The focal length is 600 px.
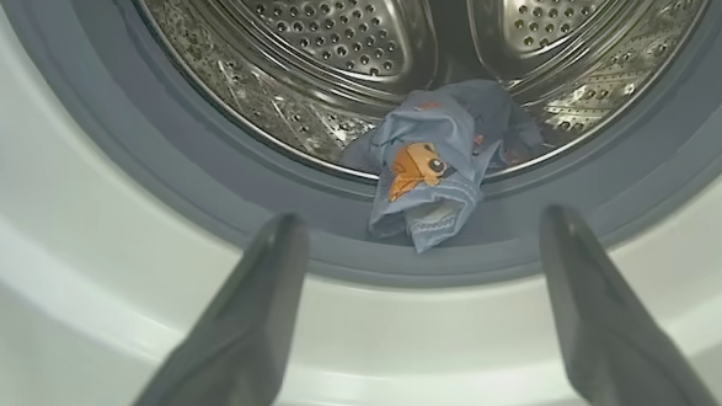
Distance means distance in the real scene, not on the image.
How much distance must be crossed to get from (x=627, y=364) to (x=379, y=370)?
0.960 feet

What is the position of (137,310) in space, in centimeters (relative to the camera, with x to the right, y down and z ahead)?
(-11.3, 5.5, 33.1)

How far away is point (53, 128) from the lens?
276mm

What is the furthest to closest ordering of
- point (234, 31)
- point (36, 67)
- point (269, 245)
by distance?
1. point (234, 31)
2. point (36, 67)
3. point (269, 245)

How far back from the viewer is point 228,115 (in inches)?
13.88

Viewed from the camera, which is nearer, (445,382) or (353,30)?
(445,382)

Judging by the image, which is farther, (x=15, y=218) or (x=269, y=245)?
(x=15, y=218)

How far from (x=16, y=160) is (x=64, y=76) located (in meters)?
0.053

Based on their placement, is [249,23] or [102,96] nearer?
[102,96]

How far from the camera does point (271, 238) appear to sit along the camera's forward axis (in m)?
0.099

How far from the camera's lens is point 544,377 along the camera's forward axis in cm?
33.7

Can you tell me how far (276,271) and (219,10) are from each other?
54.9 cm

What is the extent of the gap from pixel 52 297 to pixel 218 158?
0.339 ft

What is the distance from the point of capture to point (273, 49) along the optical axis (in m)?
0.613

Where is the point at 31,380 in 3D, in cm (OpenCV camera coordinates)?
(-17.2, 9.3, 34.6)

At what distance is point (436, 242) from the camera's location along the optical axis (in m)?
0.295

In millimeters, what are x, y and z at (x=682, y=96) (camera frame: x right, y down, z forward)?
(152, -50, 266)

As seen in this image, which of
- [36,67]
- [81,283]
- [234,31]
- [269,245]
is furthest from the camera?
[234,31]

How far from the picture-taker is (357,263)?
31.1 centimetres

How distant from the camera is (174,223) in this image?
30.3cm

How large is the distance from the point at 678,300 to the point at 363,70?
404mm

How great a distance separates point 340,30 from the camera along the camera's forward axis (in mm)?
603
